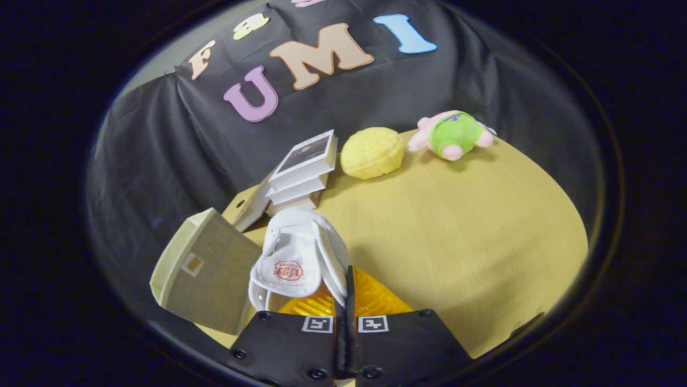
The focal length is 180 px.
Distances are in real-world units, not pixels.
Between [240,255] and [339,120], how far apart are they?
731mm

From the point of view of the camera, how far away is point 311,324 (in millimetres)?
60

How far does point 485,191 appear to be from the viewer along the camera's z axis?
0.257 meters

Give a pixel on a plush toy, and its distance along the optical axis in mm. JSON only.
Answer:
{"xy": [453, 134], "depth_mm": 303}

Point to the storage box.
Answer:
(206, 271)

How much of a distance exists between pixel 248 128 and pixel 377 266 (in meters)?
1.001

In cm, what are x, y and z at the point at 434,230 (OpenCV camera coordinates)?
(13.6, 5.6, 25.0)

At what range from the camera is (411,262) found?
0.226m

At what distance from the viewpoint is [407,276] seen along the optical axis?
21.1 centimetres

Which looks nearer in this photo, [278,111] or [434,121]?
[434,121]

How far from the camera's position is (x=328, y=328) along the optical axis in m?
0.058

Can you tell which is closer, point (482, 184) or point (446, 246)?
point (446, 246)

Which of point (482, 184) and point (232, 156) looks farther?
point (232, 156)

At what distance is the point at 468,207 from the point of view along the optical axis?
25.1cm

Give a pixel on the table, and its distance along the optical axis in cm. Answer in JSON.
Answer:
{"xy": [461, 236], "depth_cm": 21.8}

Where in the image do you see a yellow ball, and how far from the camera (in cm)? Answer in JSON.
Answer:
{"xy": [372, 152], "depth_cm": 37.8}

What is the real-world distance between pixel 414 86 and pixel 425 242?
2.319 feet

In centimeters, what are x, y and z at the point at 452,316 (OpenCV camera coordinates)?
(12.3, 15.7, 13.4)

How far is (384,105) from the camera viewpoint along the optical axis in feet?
2.124

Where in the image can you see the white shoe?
(299, 257)

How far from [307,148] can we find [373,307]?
1.707 ft

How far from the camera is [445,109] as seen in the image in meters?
0.584
